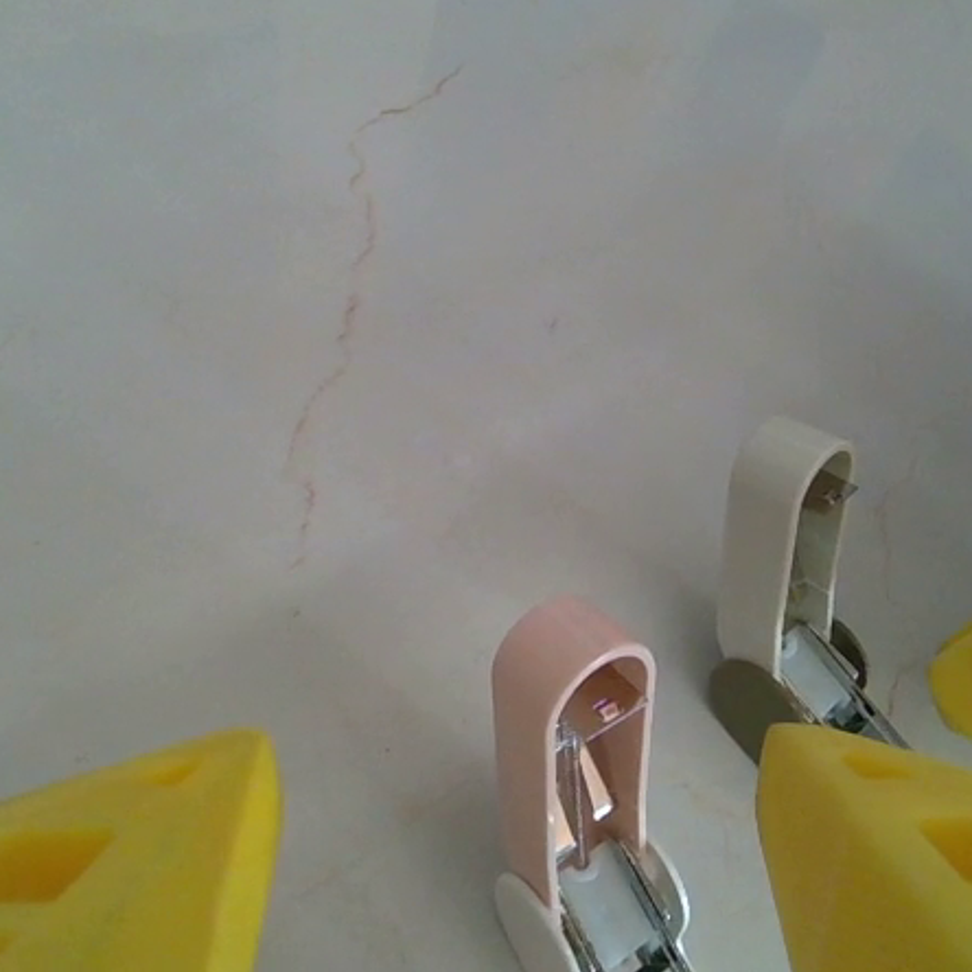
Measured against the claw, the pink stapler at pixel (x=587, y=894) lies right.
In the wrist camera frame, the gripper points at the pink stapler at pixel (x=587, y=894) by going down.
